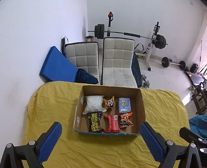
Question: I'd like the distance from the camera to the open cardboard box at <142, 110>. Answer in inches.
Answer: 18.1 in.

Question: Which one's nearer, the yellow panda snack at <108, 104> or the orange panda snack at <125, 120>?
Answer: The orange panda snack.

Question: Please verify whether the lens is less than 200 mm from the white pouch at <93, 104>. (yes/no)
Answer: No.

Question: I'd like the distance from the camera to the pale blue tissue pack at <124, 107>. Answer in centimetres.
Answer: 53.1 cm.

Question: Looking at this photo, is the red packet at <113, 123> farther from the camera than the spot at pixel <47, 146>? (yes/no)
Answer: Yes.

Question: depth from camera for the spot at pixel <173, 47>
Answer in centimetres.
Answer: 199.1 cm.

